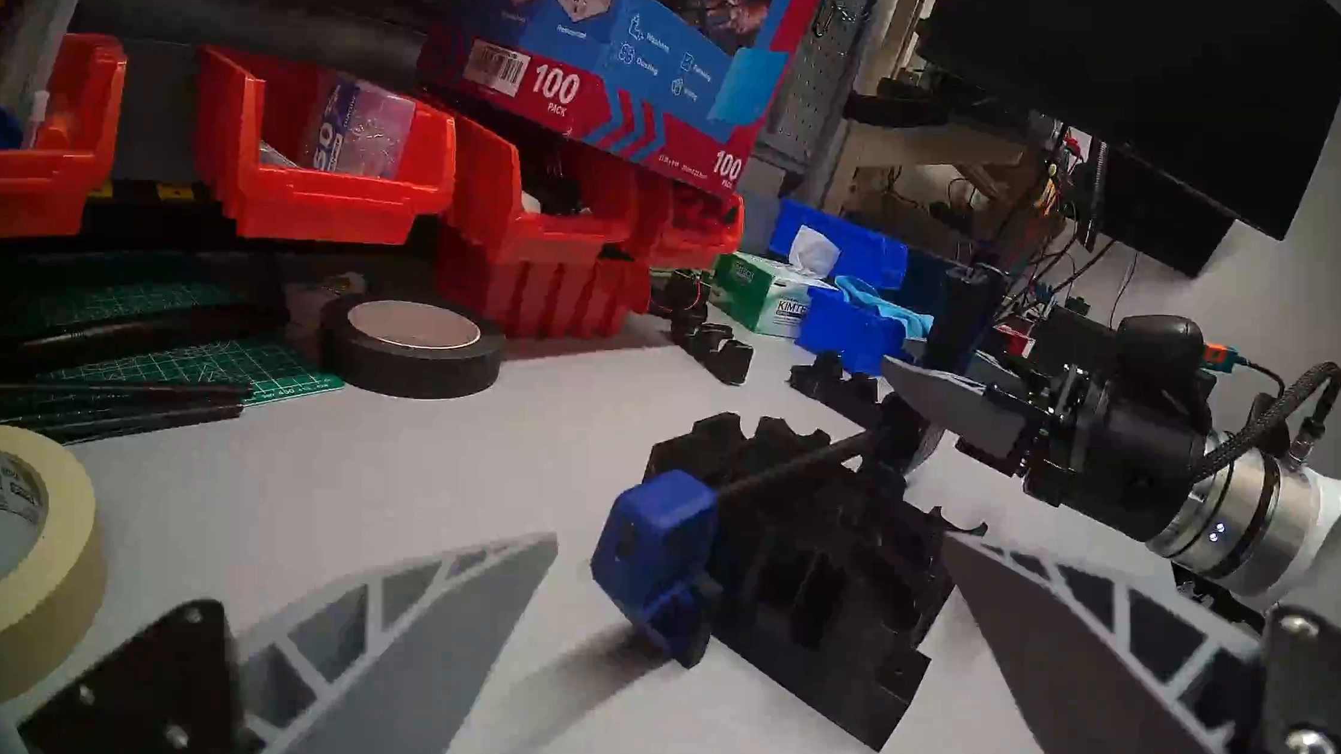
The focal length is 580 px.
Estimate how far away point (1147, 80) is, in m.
0.67
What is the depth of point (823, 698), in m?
0.21
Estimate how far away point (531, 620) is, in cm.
20.7
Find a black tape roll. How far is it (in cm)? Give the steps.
Position in the image: (389, 346)
Endpoints: (319, 342), (502, 353)
Size in pixels = sqrt((502 - 319)**2 + (353 - 342)**2) = 183 px
Real size ~ 10.3 cm
Depth = focal length * real size / size in pixels = 580 * 10.3 / 183 = 32.6 cm
